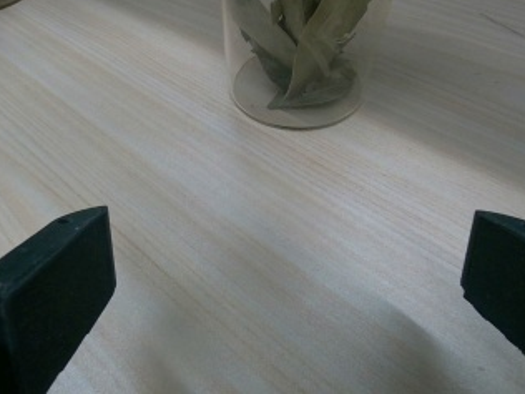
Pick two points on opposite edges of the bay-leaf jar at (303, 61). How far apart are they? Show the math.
Physical size ≈ 6.2 cm
Edges: (228, 61), (371, 61)
Size in the image = 371 - 228 = 143 px
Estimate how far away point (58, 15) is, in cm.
22.2
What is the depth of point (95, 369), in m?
0.10
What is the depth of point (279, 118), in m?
0.16
